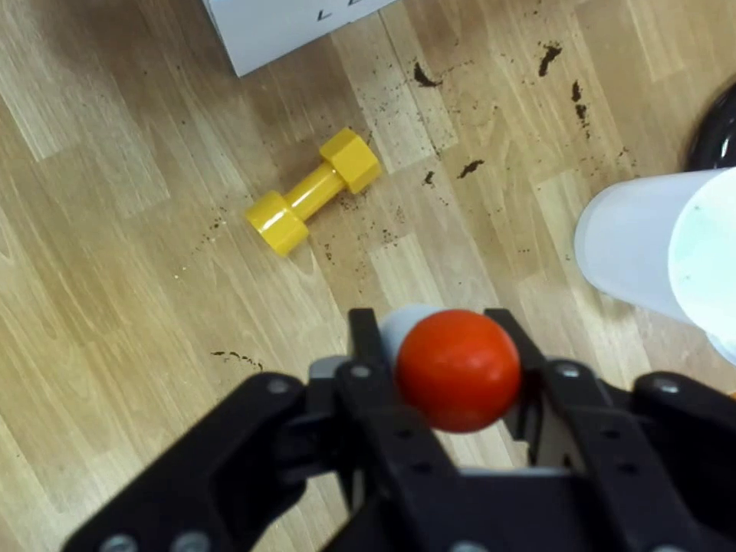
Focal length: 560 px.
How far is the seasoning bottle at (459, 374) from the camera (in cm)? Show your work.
True size ≈ 3.2 cm
Opposite edges: (435, 306), (480, 429)
Size in the image = √((480 - 435)² + (429 - 306)²) = 131 px
Depth = focal length × true size / size in the image = 560 × 3.2 / 131 = 13.7 cm
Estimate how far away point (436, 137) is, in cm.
29.8
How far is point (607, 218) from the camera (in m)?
0.283
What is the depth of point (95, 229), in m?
0.292
